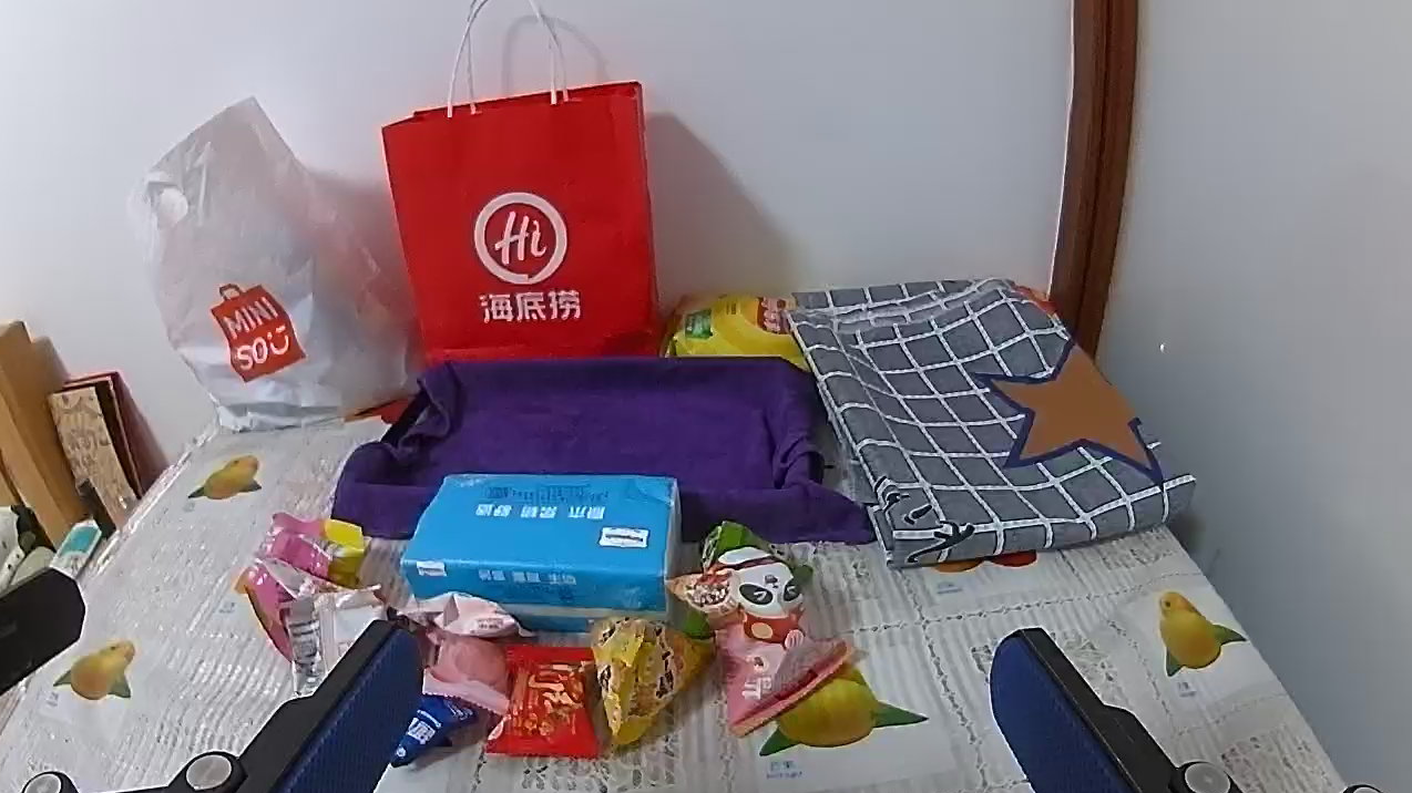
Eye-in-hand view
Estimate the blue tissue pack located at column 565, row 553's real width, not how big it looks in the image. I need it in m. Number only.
0.093
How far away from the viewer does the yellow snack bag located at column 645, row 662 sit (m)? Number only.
0.315
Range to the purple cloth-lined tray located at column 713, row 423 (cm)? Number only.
57.3
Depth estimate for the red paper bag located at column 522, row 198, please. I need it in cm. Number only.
54.3
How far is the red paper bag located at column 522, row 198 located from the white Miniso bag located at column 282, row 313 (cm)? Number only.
25.3
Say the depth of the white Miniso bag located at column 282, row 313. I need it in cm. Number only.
53.8
